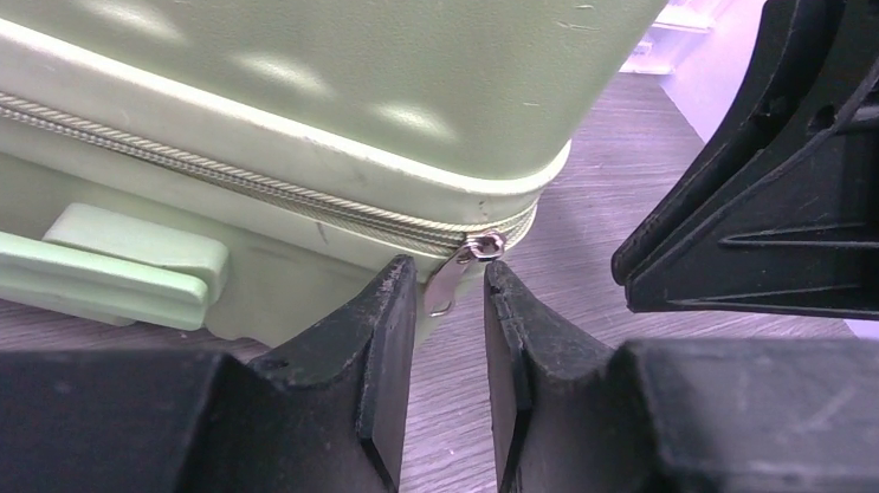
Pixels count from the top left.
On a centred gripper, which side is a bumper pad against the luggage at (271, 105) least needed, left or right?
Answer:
right
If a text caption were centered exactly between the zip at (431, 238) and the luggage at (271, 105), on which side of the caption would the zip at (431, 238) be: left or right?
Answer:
right
